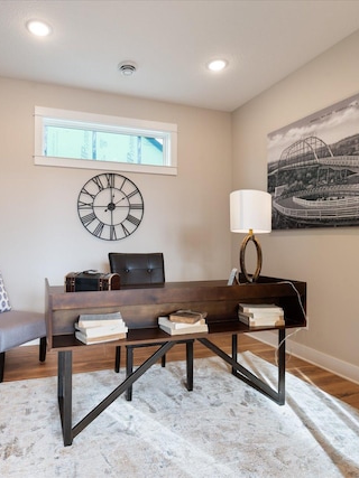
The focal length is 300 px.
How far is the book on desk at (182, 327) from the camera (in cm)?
172.2
